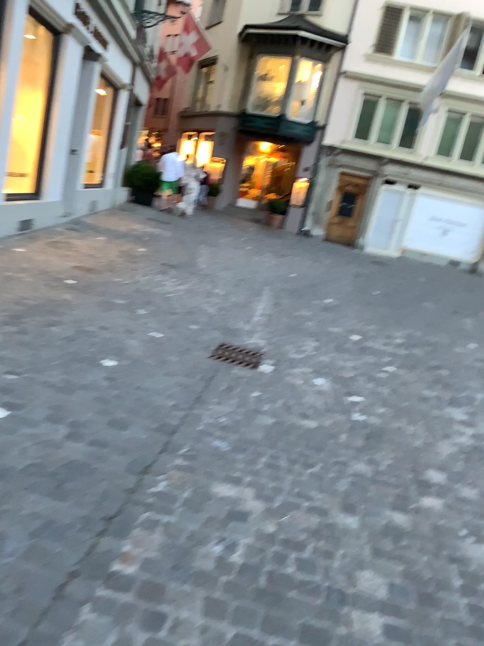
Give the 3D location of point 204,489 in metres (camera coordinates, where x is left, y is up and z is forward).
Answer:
(0.16, -0.73, 2.26)

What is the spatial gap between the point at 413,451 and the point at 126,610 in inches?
75.3

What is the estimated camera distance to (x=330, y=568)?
1.91m

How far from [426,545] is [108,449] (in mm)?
1395

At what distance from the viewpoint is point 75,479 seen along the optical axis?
83.3 inches

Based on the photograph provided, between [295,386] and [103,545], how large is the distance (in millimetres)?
2092

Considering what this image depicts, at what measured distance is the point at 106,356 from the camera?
3422 millimetres

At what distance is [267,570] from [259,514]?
0.32 meters

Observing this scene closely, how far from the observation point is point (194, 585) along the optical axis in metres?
1.71

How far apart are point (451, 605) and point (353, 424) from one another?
4.77 feet

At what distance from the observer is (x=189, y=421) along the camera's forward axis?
285 centimetres

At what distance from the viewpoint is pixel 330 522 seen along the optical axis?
7.17ft

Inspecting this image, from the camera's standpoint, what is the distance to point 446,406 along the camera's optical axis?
147 inches

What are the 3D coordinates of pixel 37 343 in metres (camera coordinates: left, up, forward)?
(1.28, -0.17, 3.35)

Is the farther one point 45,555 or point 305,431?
point 305,431

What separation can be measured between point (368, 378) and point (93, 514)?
8.84 feet

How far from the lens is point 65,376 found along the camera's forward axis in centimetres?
299

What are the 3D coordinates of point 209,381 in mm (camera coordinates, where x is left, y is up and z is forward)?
(206, -421, 3453)

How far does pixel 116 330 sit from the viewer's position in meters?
3.94
